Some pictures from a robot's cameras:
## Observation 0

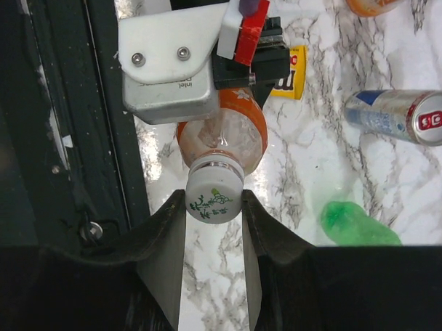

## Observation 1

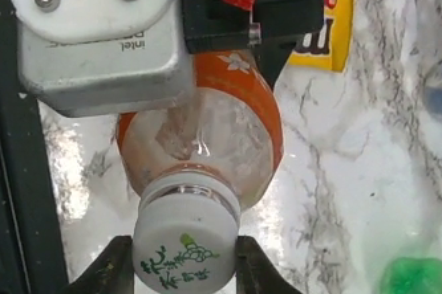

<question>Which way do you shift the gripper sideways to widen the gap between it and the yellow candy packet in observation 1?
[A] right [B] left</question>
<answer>B</answer>
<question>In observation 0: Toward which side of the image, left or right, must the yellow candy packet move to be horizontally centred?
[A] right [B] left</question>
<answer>B</answer>
